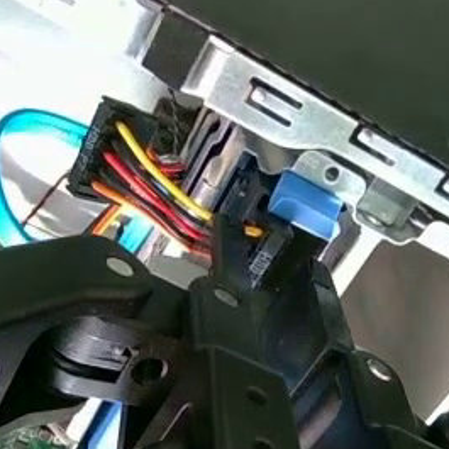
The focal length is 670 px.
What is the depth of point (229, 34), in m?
0.12
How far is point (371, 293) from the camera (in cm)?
28.9
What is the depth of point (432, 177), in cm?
14.0
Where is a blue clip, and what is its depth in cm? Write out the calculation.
Location: (299, 202)
Edge pixels: (273, 188), (338, 220)
Apparent size = √((338 − 273)² + (220 − 188)²) = 72 px
True size ≈ 1.6 cm
Distance from the camera = focal length × true size ÷ apparent size = 670 × 1.6 ÷ 72 = 14.9 cm
